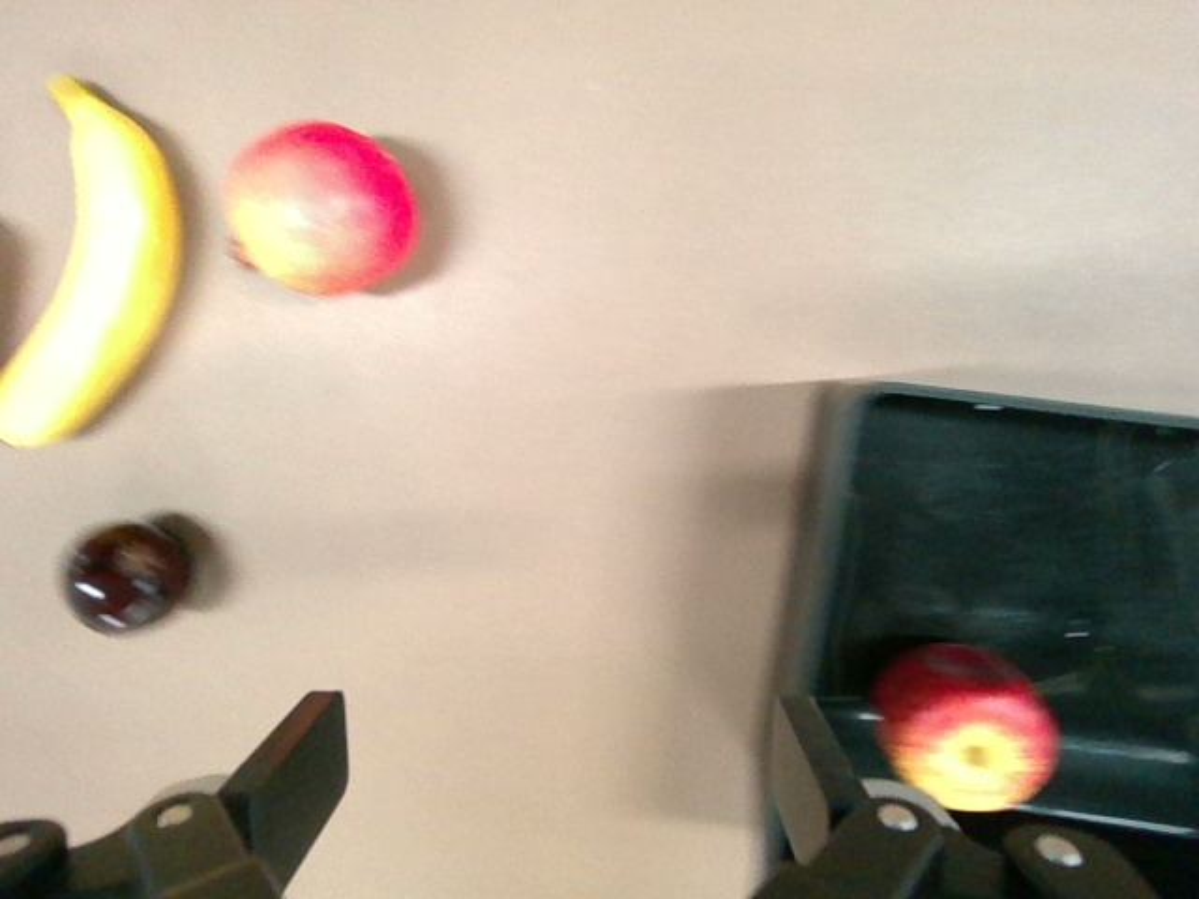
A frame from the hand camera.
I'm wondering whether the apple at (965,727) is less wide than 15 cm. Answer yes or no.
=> Yes
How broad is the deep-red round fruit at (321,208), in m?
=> It's about 0.080 m across.
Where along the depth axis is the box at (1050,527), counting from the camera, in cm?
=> About 36.3 cm from the camera.
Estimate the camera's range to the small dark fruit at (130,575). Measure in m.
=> Maybe 0.371 m.
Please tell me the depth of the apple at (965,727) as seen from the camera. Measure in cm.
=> It's 32.2 cm away.
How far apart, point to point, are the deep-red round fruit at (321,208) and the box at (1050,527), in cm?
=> Roughly 37.4 cm in a straight line.
